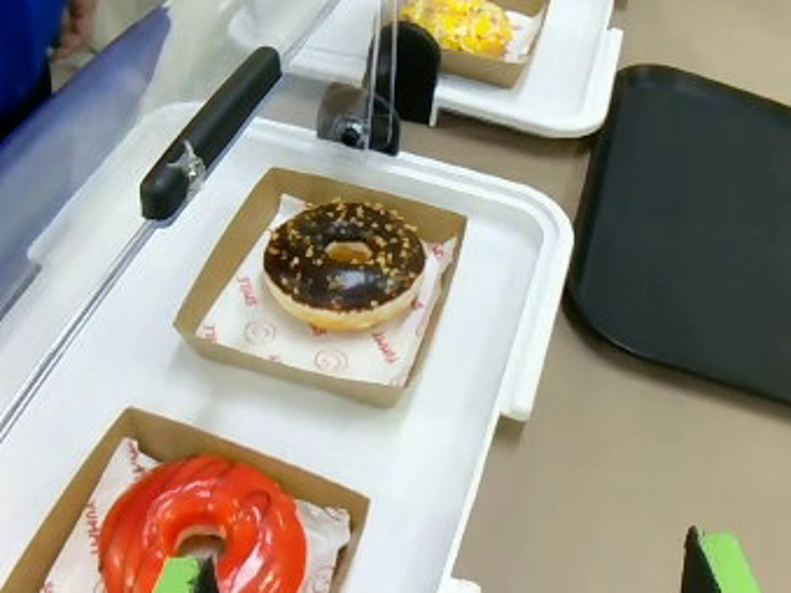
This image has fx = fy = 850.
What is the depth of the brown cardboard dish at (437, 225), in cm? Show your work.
Physical size ~ 13.8 cm
Opposite edges: (213, 251), (440, 315)
Size in the image = sqrt((440 - 213)**2 + (315 - 251)**2) = 236 px
Depth = focal length * physical size / size in the image = 850 * 13.8 / 236 = 49.7 cm
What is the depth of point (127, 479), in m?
0.387
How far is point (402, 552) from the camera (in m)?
0.395
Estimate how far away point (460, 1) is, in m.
0.701
